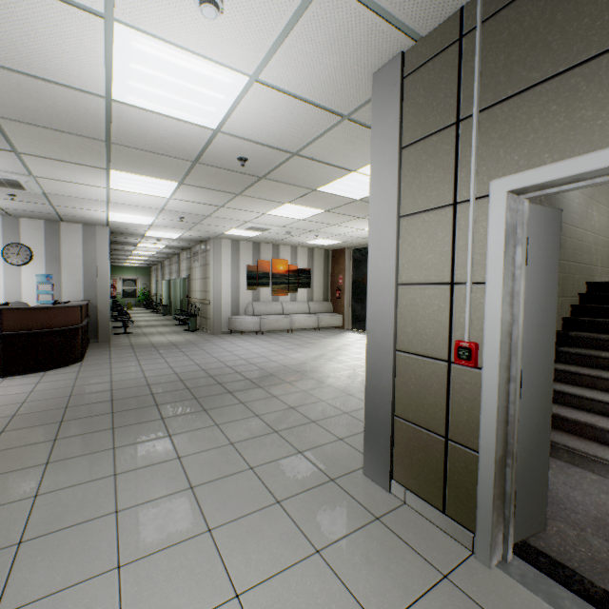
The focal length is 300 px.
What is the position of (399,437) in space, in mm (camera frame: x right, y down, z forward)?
(715, 1002, 2299)

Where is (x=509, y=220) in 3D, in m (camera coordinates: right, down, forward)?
(1.11, -0.46, 1.65)

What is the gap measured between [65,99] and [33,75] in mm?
295

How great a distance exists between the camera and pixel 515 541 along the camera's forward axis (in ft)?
6.19

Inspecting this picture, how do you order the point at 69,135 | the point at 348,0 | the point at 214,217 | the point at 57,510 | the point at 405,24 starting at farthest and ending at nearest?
the point at 214,217 → the point at 69,135 → the point at 57,510 → the point at 405,24 → the point at 348,0

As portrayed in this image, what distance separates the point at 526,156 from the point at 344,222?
6270 millimetres

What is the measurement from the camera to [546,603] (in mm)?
1528

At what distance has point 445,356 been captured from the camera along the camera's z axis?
197 centimetres

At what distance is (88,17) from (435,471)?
3738mm

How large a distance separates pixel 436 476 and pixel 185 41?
346 centimetres

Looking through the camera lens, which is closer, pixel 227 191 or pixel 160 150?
pixel 160 150

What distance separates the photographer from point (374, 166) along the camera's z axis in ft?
7.98

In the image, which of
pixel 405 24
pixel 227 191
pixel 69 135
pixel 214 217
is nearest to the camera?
pixel 405 24

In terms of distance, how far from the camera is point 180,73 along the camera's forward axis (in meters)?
2.46

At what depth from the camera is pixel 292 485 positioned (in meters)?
2.42

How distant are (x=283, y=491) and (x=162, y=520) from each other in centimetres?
85

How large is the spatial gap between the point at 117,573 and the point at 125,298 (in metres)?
26.5

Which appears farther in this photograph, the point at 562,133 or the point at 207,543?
the point at 207,543

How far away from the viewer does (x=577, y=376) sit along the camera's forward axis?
3.44 metres

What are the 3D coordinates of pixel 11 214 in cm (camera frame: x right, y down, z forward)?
(-707, -217, 736)

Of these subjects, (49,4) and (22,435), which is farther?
(22,435)

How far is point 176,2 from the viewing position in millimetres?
1849

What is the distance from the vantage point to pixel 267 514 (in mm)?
2111
